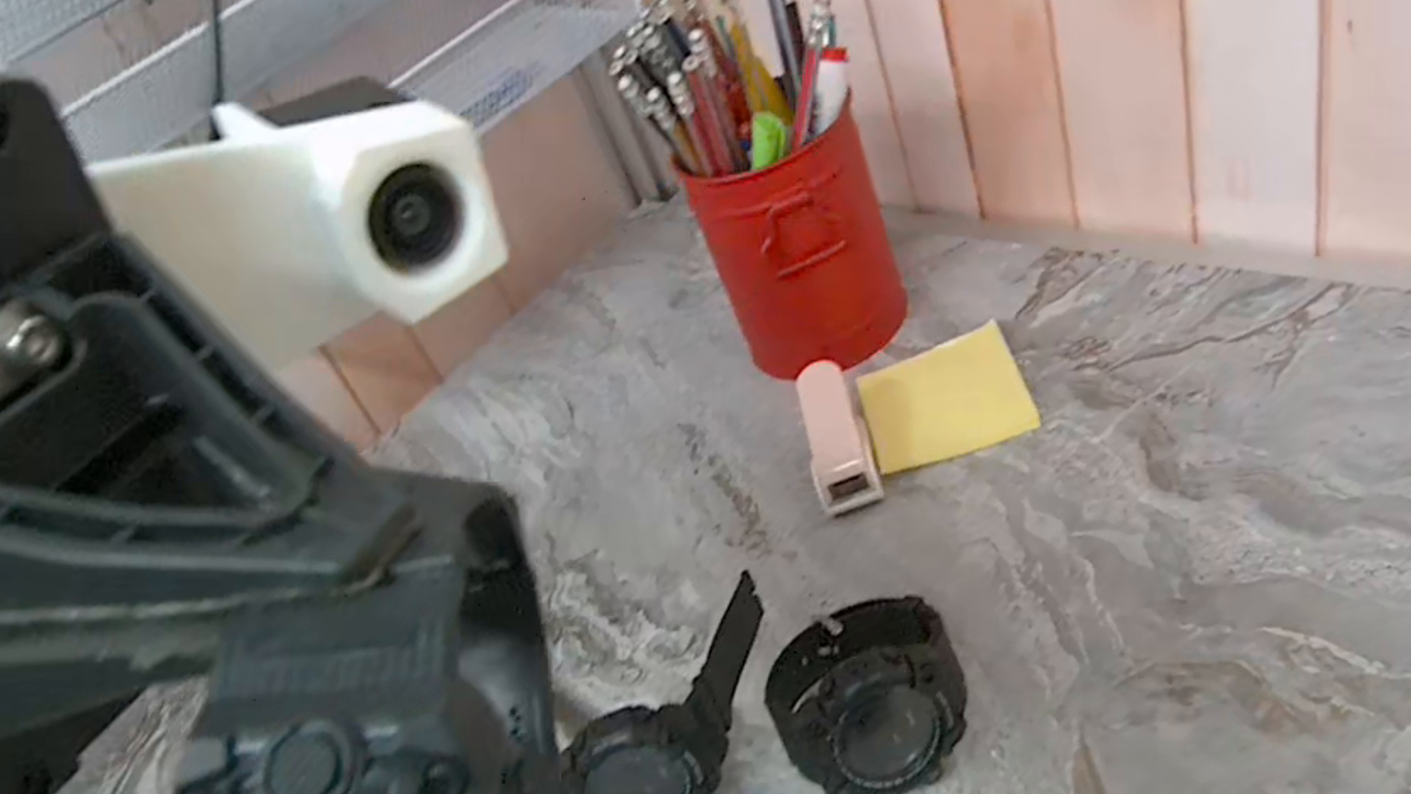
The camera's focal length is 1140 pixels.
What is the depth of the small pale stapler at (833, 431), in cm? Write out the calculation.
Real size ≈ 7.2 cm
Edges: (815, 362), (854, 509)
Size in the image = √((854 - 815)² + (509 - 362)²) = 152 px
Distance = focal length × real size / size in the image = 1140 × 7.2 / 152 = 54.0 cm
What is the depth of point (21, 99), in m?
0.172
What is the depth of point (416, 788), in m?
0.139
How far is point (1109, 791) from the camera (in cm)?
38.5
